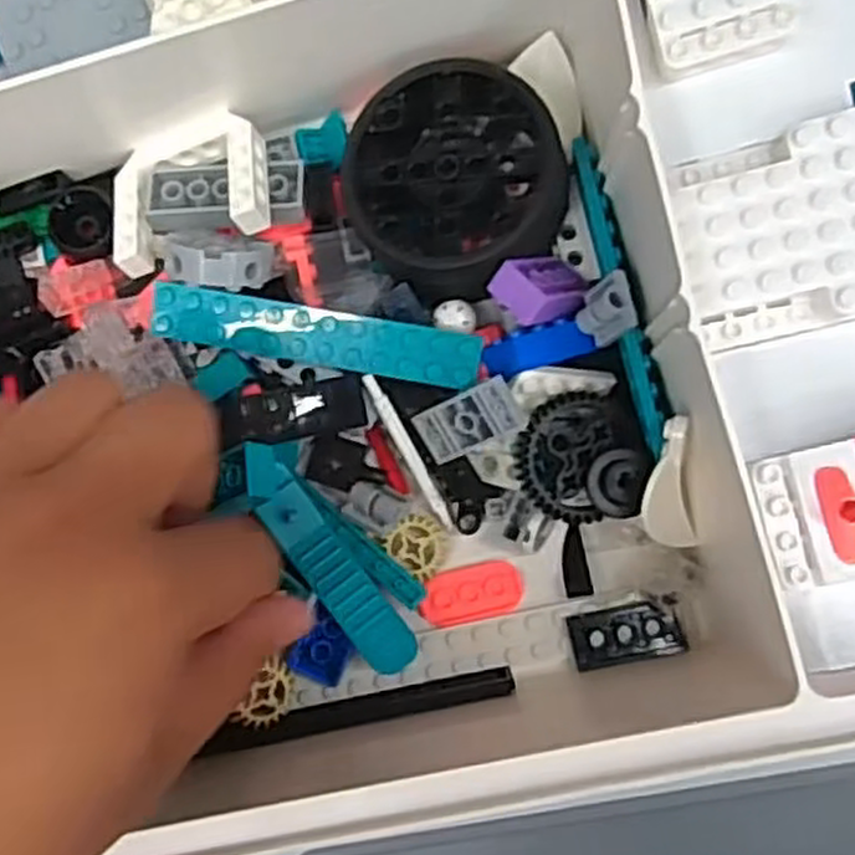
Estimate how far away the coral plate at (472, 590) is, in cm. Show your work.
Endpoints: (419, 612), (525, 588)
Actual span: about 3.3 cm
Span in the image = sqrt((525 - 419)^2 + (612 - 588)^2) = 109 px
Focal length: about 940 px
Distance = focal length * actual span / span in the image = 940 * 3.3 / 109 = 28.5 cm
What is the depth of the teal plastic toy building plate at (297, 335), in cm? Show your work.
Endpoints: (152, 310), (483, 366)
Actual span: about 9.6 cm
Span in the image = sqrt((483 - 152)^2 + (366 - 310)^2) = 336 px
Distance = focal length * actual span / span in the image = 940 * 9.6 / 336 = 26.9 cm
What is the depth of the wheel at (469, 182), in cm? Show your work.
Endpoints: (456, 58), (455, 299)
Actual span: about 6.8 cm
Span in the image = sqrt((456 - 455)^2 + (299 - 58)^2) = 241 px
Distance = focal length * actual span / span in the image = 940 * 6.8 / 241 = 26.5 cm
